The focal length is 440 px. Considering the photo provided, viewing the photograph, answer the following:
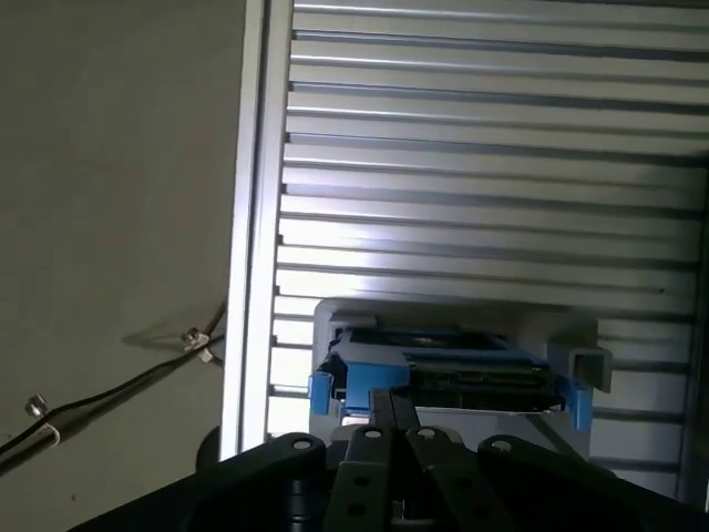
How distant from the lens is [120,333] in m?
1.166

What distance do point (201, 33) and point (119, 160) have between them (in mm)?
403

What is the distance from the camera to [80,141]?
117.7 centimetres

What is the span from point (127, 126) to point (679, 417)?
1300 millimetres

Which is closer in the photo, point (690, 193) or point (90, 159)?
point (690, 193)

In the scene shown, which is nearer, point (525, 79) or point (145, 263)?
point (525, 79)

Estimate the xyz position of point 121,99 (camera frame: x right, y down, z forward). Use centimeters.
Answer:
(-62.7, -46.7, 117.2)

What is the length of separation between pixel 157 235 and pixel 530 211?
3.462 feet

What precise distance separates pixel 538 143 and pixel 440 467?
31.0 centimetres

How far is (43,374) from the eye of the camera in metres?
1.178

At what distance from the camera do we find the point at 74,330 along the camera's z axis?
1.173 meters

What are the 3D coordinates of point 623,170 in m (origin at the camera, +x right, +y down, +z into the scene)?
(0.209, -0.079, 0.337)

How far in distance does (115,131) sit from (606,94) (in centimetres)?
120.8

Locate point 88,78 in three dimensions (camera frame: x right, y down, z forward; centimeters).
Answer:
(-72.1, -52.7, 117.8)

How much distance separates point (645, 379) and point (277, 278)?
0.298 meters

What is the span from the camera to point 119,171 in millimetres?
1170

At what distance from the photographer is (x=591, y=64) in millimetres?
336

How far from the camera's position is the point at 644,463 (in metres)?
0.339

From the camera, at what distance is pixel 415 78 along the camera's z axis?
0.342 metres

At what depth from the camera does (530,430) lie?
1.090 feet
